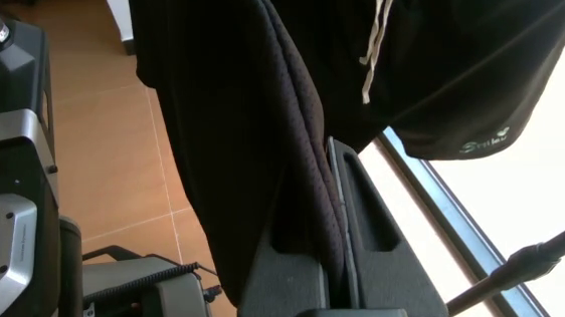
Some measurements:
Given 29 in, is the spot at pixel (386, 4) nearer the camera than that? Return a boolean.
True

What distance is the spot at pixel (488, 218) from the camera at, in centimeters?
Approximately 118.2 cm.

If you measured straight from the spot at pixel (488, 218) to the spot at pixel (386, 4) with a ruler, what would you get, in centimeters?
Approximately 110.6 cm.

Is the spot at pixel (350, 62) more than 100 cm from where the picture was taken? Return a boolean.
False

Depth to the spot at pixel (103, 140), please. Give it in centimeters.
Approximately 149.8 cm.

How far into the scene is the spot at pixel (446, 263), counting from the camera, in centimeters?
Approximately 108.2 cm.

